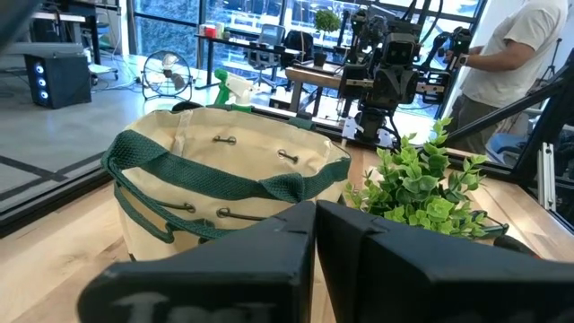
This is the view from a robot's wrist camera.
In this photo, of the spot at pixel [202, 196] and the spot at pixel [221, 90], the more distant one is the spot at pixel [221, 90].
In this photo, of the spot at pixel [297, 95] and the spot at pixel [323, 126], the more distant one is the spot at pixel [297, 95].
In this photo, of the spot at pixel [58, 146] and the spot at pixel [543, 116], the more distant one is the spot at pixel [58, 146].
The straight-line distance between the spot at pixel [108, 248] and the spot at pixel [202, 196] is 183 mm.
